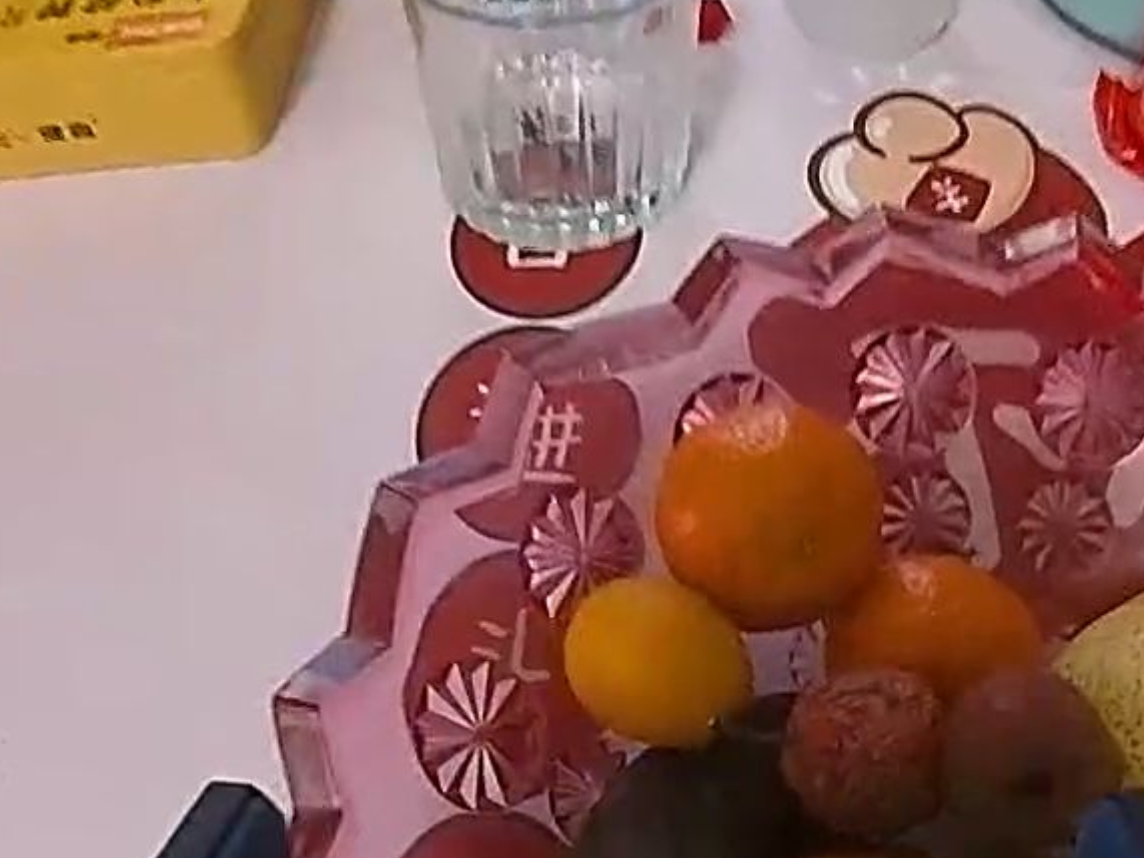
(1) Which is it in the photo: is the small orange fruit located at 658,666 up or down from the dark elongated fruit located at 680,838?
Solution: up
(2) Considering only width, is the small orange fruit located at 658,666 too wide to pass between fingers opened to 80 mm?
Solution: no
